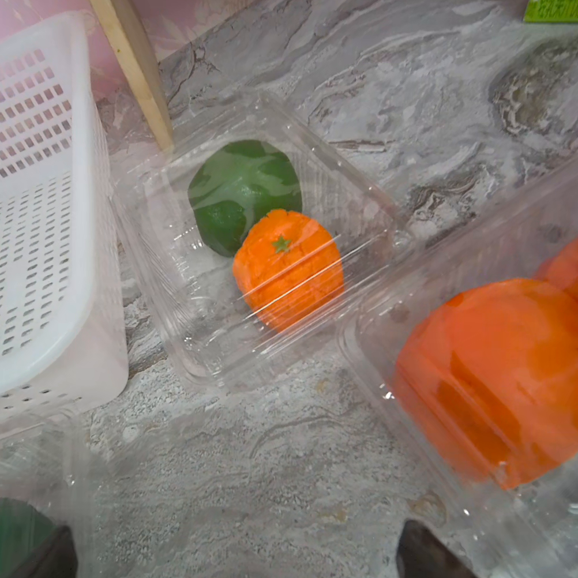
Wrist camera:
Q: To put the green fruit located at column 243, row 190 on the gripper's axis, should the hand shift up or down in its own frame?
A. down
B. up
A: B
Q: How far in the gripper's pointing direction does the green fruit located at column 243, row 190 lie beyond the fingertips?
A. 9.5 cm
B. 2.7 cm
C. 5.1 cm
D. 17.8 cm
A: D
